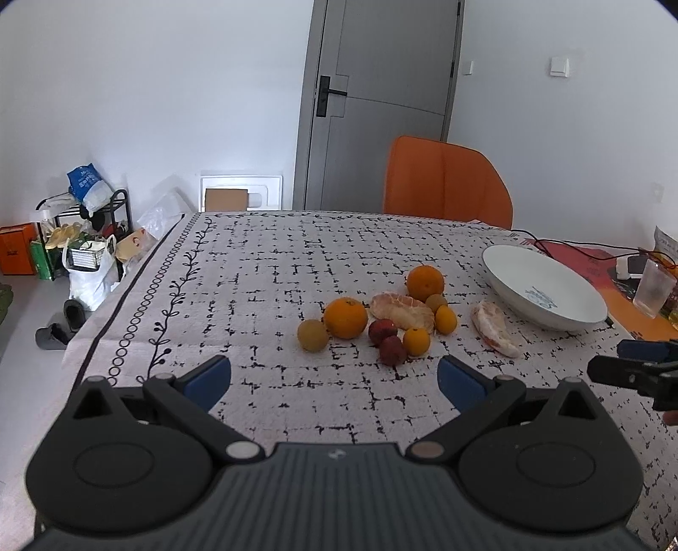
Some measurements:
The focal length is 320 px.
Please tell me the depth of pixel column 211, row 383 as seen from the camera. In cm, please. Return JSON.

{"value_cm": 11.4}

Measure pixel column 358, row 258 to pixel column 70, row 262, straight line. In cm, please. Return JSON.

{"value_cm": 166.5}

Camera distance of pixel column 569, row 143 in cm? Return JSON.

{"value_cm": 86.4}

